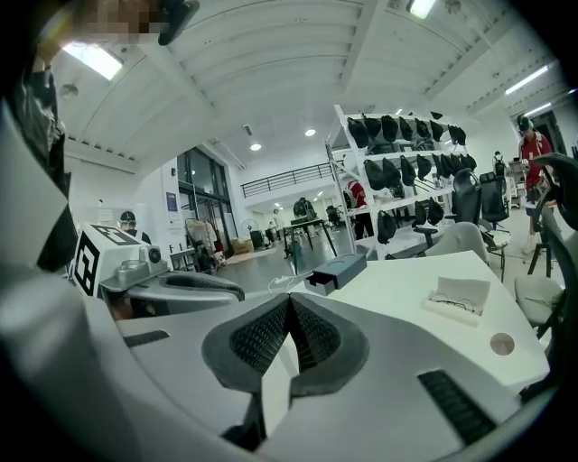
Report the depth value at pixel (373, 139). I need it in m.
around 0.992 metres
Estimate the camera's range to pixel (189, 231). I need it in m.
around 3.143 metres
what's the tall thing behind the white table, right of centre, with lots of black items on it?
it's a white shelving rack.
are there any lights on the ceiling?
yes, there are several lights on up there.
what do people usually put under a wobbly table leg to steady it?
a folded piece of paper or cardboard
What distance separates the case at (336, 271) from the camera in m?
around 0.552 metres
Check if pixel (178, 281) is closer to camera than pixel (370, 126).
yes
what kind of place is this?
it looks like a big open indoor workspace with white walls and a high ceiling.
